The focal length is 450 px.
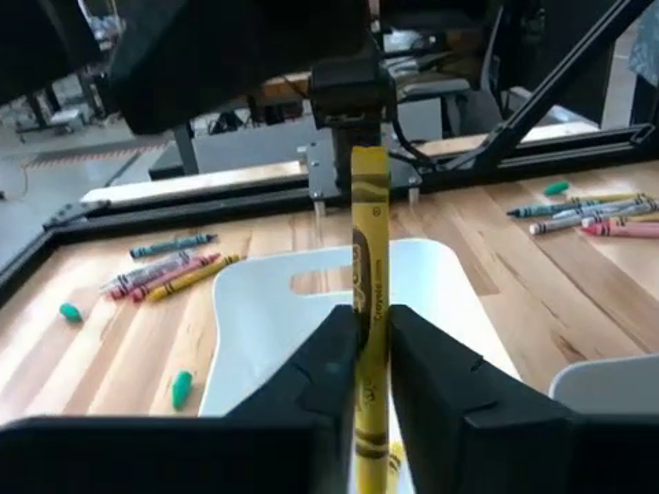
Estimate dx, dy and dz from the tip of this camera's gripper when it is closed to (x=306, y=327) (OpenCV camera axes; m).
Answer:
(-0.026, 0.032, 0.178)

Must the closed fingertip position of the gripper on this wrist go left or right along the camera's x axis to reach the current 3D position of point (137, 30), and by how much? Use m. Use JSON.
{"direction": "left", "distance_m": 0.042}

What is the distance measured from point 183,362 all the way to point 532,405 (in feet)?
0.991

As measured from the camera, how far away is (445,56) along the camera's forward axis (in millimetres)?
1628

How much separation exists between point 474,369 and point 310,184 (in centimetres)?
46.5

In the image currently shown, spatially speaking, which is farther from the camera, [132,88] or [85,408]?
[85,408]

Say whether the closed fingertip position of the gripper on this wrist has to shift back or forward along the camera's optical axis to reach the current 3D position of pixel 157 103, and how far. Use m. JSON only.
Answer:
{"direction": "back", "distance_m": 0.033}

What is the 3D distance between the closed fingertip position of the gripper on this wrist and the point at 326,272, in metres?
0.178

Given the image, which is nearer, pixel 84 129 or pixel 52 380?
pixel 52 380

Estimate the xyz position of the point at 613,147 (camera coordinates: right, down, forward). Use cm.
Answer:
(33.9, -11.9, 52.4)

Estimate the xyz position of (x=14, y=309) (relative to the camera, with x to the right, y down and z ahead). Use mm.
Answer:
(-295, 59, 415)

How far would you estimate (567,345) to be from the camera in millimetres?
288

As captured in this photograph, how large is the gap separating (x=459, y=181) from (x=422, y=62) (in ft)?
4.345

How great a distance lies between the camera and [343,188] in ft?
1.659

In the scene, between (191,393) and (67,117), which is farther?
(67,117)

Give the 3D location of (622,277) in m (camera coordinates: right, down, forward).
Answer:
(0.227, 0.024, 0.340)

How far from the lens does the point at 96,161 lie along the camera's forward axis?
395.1 centimetres

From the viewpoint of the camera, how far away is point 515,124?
492 mm

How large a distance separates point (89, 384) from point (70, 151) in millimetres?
4766

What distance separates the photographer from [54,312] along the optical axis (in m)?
0.404

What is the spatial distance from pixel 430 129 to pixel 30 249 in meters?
1.298

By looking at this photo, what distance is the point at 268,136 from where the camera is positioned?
1390mm

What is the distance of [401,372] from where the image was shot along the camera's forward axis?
3.50 inches

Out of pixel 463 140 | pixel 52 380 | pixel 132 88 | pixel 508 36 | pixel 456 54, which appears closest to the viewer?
pixel 132 88

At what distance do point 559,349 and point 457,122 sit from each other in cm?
145.5

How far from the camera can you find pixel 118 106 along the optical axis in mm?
70

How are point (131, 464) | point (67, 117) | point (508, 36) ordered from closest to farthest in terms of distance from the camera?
1. point (131, 464)
2. point (508, 36)
3. point (67, 117)
